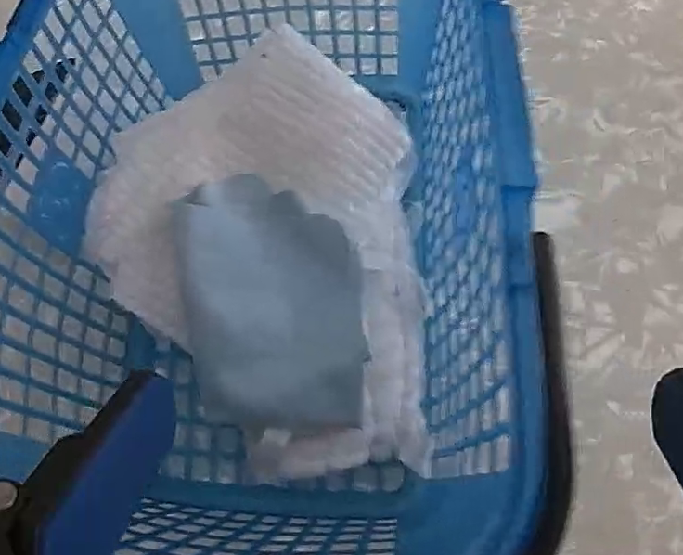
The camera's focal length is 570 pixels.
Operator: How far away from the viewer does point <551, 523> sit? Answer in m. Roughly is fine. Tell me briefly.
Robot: That's 0.10 m.
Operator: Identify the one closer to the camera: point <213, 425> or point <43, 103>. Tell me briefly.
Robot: The nearer one is point <43, 103>.
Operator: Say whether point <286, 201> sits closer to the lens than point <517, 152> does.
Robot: No
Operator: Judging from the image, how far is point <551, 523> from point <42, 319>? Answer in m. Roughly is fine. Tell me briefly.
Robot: Roughly 0.18 m.
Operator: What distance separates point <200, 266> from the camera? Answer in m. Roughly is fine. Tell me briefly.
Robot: Looks like 0.20 m.
